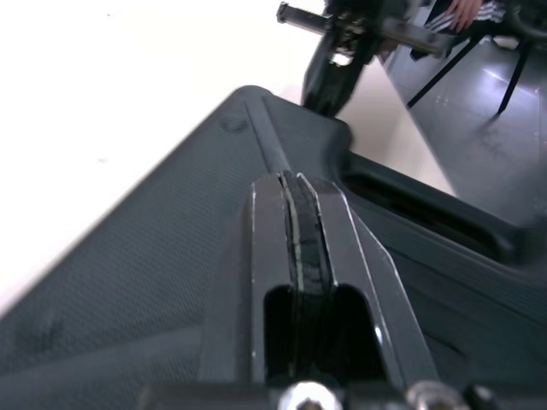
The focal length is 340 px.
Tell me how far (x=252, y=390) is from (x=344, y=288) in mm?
22

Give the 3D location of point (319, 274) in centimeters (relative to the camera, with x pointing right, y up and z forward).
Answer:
(0.8, -1.3, 6.1)

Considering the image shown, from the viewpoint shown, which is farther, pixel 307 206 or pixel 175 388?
pixel 307 206

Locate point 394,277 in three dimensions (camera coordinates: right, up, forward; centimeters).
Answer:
(2.2, -1.3, 6.1)

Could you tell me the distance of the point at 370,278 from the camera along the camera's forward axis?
0.197 feet

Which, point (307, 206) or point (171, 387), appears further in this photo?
point (307, 206)

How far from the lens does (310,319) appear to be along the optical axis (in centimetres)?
6.0

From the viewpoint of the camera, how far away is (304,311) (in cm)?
6.0

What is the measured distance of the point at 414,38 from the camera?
0.676 feet

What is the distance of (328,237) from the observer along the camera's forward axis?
6.5 cm

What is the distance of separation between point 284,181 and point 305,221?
0.056 feet

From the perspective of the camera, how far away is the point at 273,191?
7.6 centimetres

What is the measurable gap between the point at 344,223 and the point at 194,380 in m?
0.056

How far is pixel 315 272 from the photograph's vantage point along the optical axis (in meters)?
0.061

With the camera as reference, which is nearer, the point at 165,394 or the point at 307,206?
the point at 165,394

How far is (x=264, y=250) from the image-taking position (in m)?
0.062

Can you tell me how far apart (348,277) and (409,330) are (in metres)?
0.013

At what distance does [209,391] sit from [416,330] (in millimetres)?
34

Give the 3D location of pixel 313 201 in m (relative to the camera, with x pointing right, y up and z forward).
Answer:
(0.009, 0.001, 0.074)

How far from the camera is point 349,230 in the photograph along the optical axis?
0.068m
